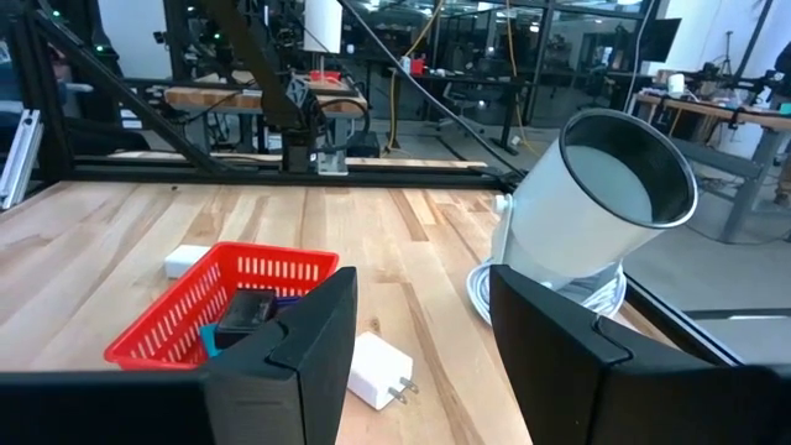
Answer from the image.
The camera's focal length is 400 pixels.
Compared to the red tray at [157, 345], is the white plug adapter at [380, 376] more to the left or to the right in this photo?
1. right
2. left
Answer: 1. right
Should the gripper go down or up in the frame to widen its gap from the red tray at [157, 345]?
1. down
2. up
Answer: 2. up
